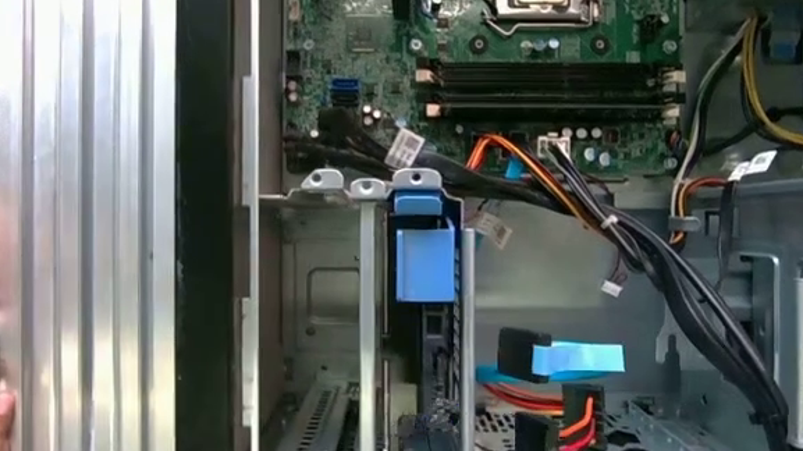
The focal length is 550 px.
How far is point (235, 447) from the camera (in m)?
0.187
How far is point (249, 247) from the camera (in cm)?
19.0
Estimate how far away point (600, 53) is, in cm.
33.7
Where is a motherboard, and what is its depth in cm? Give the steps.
Location: (462, 11)
Edges: (287, 25), (679, 30)
Span in pixels = √((679 − 287)² + (30 − 25)²) = 392 px
True span ≈ 24.3 cm
Distance from the camera = focal length × true span ÷ span in pixels = 550 × 24.3 ÷ 392 = 34.1 cm
